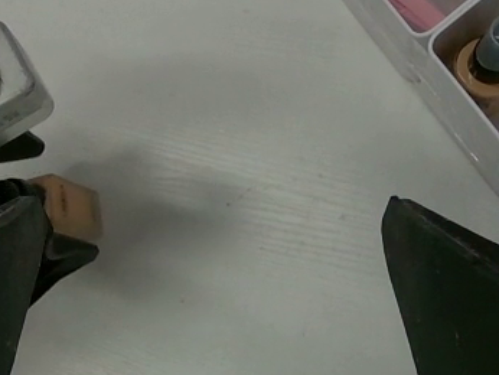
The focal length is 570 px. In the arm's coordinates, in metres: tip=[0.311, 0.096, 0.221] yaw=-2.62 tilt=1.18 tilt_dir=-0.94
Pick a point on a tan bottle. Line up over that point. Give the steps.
Tan bottle: at (489, 65)
Spot straight below the gripper: (304, 267)
Offset right in the image: about 0.105 m
Offset up in the image: about 0.091 m
Image right, in the arm's axes = (cos(yaw), sin(yaw)) = (cos(-2.62), sin(-2.62)) = (-0.867, -0.498)
Image up, in the arm's axes = (-sin(yaw), cos(yaw)) = (0.498, -0.867)
Move = offset right * image right + offset up * image up = 0.105 * (-0.867, -0.498) + 0.091 * (0.498, -0.867) = (-0.046, -0.131) m
New position = tip + move = (0.311, 0.096) + (-0.046, -0.131) = (0.265, -0.035) m
Distance to move = sqrt((-0.046)^2 + (-0.131)^2) = 0.139 m
Lined up to begin with (within 0.02 m)? 0.139 >= 0.02, so no
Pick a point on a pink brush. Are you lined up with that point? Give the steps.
Pink brush: at (411, 3)
Spot straight below the gripper: (304, 267)
Offset right in the image: about 0.076 m
Offset up in the image: about 0.151 m
Image right, in the arm's axes = (cos(yaw), sin(yaw)) = (cos(-2.62), sin(-2.62)) = (-0.867, -0.498)
Image up, in the arm's axes = (-sin(yaw), cos(yaw)) = (0.498, -0.867)
Move = offset right * image right + offset up * image up = 0.076 * (-0.867, -0.498) + 0.151 * (0.498, -0.867) = (0.009, -0.169) m
New position = tip + move = (0.311, 0.096) + (0.009, -0.169) = (0.320, -0.073) m
Distance to move = sqrt(0.009^2 + (-0.169)^2) = 0.169 m
Lined up (within 0.02 m)? 0.169 >= 0.02, so no
